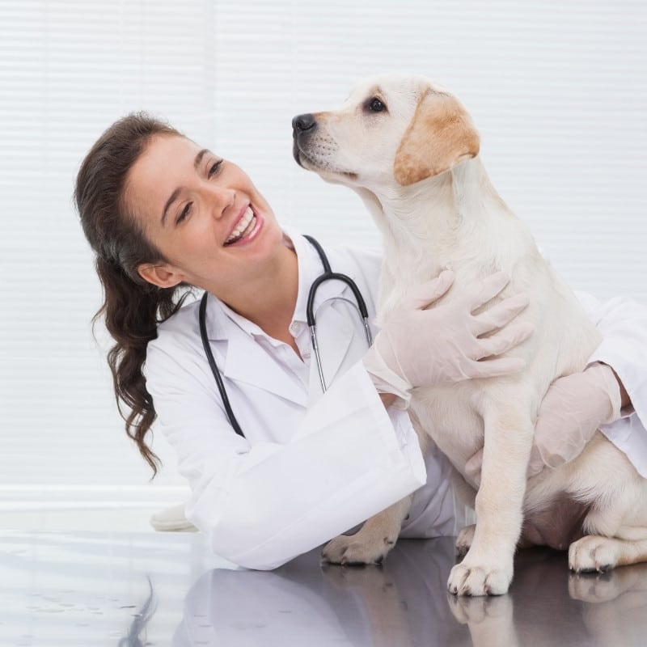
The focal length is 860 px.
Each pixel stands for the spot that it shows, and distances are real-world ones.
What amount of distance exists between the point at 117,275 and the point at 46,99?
1726mm

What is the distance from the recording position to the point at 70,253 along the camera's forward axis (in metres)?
3.14

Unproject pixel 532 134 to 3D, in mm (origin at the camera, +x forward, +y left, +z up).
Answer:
(3248, -785, 709)

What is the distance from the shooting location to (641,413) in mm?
1343

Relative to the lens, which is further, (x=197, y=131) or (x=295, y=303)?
(x=197, y=131)

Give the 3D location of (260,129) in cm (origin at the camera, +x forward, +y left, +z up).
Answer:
(322, 23, 72)

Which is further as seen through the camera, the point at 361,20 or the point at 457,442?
the point at 361,20

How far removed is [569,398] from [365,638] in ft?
1.65

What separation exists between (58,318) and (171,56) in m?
1.04

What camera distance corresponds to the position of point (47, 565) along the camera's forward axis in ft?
4.58

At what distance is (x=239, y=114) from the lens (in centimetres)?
322

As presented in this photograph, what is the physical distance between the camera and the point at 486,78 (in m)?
3.24

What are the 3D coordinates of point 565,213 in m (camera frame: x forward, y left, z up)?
(3.27, -0.91, 0.41)

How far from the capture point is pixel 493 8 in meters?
3.25

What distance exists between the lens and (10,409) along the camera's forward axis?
3125 mm

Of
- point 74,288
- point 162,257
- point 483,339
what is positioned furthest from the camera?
point 74,288

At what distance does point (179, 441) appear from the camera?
4.63ft

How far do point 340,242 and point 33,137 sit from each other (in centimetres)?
118

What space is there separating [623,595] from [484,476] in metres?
0.24

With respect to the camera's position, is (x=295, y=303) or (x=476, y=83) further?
(x=476, y=83)

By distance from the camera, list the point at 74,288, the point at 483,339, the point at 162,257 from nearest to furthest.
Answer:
the point at 483,339
the point at 162,257
the point at 74,288

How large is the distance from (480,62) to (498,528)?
2390mm

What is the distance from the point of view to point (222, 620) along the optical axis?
3.55 ft
